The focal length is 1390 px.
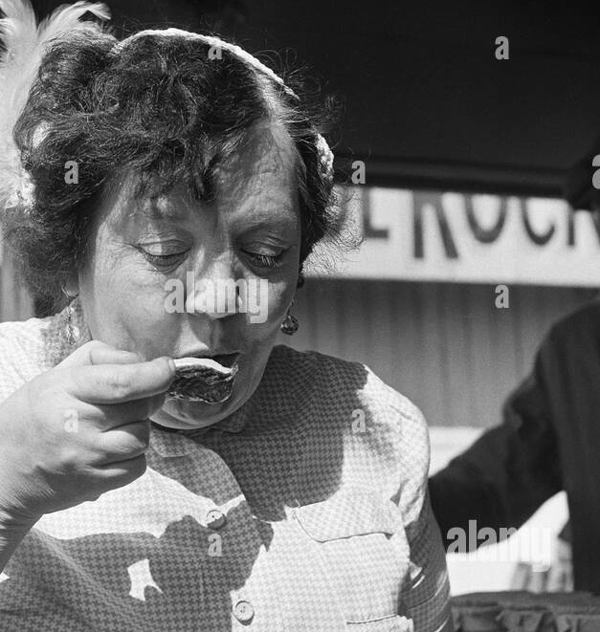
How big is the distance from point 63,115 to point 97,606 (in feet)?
1.43

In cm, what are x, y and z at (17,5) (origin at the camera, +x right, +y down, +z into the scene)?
(-29, -32, 144)

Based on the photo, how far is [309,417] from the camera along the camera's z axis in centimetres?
134

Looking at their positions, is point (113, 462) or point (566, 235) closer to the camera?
point (113, 462)

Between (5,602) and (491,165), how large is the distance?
6.33ft

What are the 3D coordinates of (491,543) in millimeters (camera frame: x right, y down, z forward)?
(391, 467, 2860)

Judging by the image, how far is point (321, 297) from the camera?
2800mm

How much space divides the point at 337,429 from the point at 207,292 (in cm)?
25

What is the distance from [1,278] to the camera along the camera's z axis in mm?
2590

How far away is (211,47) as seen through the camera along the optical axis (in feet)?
4.14

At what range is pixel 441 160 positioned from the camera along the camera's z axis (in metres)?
2.87

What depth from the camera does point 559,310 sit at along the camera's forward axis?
2.87 m

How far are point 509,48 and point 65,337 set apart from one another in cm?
180

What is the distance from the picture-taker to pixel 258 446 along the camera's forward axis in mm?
1296

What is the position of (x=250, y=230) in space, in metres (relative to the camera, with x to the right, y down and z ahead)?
(-0.04, -0.07, 1.18)

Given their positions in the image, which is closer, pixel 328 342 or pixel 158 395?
pixel 158 395

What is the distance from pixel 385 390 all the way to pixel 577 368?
60.5 inches

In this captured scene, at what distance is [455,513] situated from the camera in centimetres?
286

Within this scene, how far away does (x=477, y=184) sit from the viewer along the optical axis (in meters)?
2.89

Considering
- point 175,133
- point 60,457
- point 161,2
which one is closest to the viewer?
point 60,457

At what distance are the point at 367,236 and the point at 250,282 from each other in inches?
66.0

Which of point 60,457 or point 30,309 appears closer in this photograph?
point 60,457

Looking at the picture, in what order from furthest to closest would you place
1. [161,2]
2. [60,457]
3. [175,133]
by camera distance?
[161,2] > [175,133] > [60,457]
